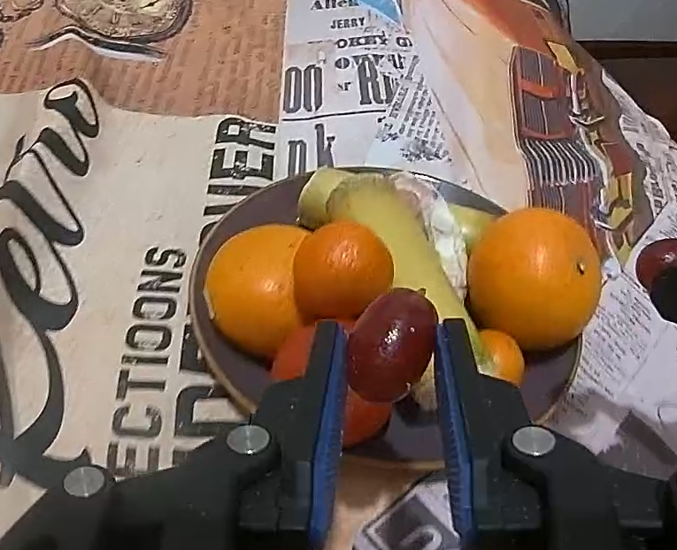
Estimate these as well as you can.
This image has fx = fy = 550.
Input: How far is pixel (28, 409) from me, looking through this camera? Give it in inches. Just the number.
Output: 8.6
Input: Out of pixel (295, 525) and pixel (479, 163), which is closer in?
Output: pixel (295, 525)
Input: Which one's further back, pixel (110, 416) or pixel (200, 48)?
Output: pixel (200, 48)
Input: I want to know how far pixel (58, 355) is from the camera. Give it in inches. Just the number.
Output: 9.4
